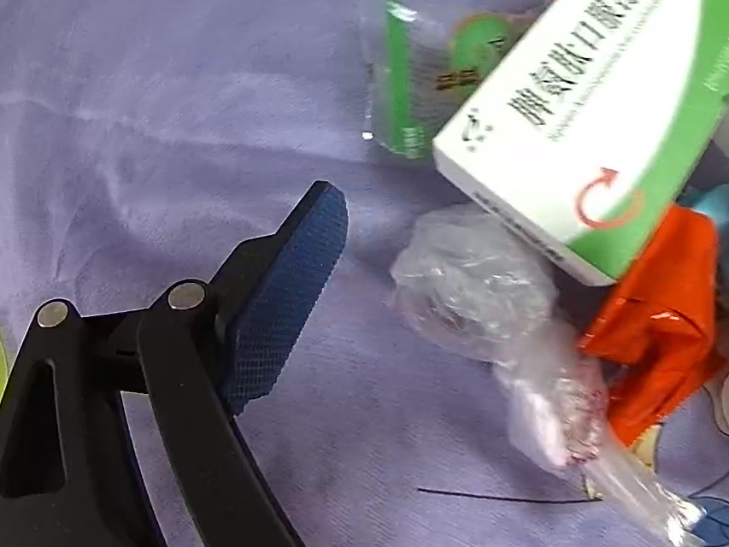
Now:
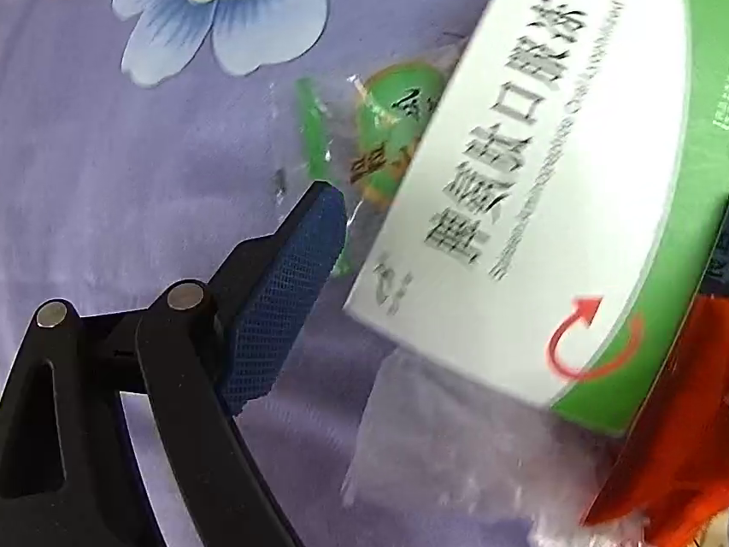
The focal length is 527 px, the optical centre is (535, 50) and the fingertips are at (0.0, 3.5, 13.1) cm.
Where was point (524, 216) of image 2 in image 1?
[578, 105]
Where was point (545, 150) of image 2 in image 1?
[600, 68]
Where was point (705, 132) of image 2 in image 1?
[699, 88]
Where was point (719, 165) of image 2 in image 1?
[705, 111]
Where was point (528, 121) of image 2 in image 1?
[592, 48]
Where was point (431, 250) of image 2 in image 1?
[512, 111]
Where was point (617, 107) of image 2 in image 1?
[648, 54]
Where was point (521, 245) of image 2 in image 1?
[573, 123]
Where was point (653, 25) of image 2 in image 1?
[678, 15]
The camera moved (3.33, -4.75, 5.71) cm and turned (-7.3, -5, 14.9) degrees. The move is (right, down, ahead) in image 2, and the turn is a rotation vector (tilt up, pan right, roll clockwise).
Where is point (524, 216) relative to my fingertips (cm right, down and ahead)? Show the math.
Match in image 1: (578, 105)
Lens distortion: small
With the camera's turn undone = (578, 105) rotated by (7.3, 5, -14.9) degrees = (628, 20)
Disparity in y = 20 - 216 = -196 px
Pixels from centre = 20 - 50 = -30 px
Depth = (focal length × move down - pixels from centre × move ahead) / disparity = (527 × (-4.75) - (-30) × 5.71) / (-196) = (-2503.25 - (-171.3)) / (-196) = -2331.95 / (-196) = 11.9 cm
Right of the camera ≈ -0.3 cm
Down from the camera ≈ 3.9 cm
From the fingertips = (right, down, depth) - fingertips = (-0.3, 3.9, 11.9) - (0.0, 3.5, 13.1) = (-0.3, 0.4, -1.2) cm
Between the fingers? yes
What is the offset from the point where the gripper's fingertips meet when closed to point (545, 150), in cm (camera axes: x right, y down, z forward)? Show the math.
Match in image 1: (600, 68)
Lens distortion: small
With the camera's turn undone = (600, 68) rotated by (7.3, 5, -14.9) degrees = (641, -23)
Disparity in y = -23 - 150 = -173 px
Pixels from centre = -23 - 50 = -73 px
Depth = (focal length × move down - pixels from centre × move ahead) / disparity = (527 × (-4.75) - (-73) × 5.71) / (-173) = (-2503.25 - (-416.83)) / (-173) = -2086.42 / (-173) = 12.1 cm
Right of the camera = (x - centre x) × depth / focal length = (545 - 535) × 12.1 / 527 = 0.2 cm
Down from the camera = (y - centre y) × depth / focal length = (150 - 50) × 12.1 / 527 = 2.3 cm
From the fingertips = (right, down, depth) - fingertips = (0.2, 2.3, 12.1) - (0.0, 3.5, 13.1) = (0.2, -1.2, -1.0) cm
Between the fingers? maybe
